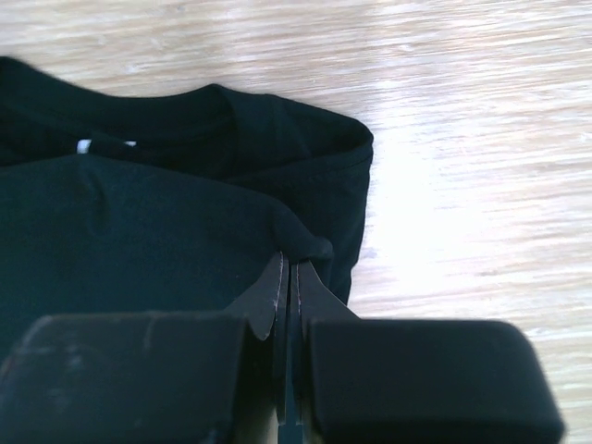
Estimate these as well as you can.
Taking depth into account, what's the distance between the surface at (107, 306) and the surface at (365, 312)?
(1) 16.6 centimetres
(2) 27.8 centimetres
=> (1) 16.6 centimetres
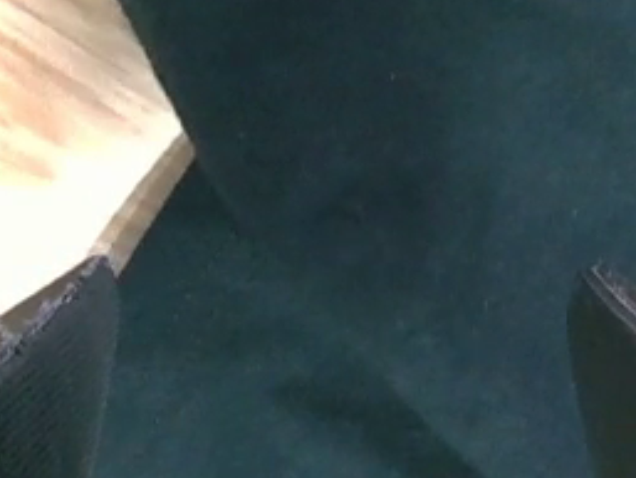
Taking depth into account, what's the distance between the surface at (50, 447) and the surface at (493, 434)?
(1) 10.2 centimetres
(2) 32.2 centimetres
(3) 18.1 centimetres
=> (1) 10.2 centimetres
